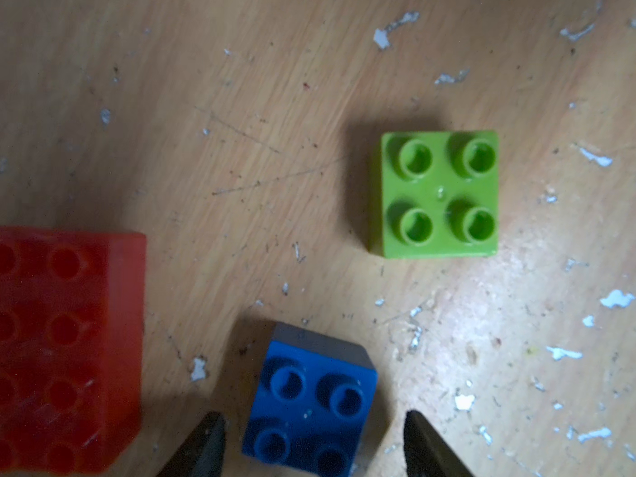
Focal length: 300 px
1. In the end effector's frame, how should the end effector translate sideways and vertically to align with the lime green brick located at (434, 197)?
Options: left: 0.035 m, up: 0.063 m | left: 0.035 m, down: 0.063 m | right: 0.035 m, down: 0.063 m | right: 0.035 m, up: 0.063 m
right: 0.035 m, up: 0.063 m
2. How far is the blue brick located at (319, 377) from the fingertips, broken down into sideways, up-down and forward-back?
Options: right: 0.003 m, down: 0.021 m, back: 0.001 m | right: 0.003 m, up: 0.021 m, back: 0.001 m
right: 0.003 m, up: 0.021 m, back: 0.001 m
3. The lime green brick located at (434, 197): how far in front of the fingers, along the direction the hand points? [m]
0.019 m
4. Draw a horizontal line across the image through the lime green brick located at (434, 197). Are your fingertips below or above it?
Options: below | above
below
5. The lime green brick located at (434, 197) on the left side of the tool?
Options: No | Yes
No
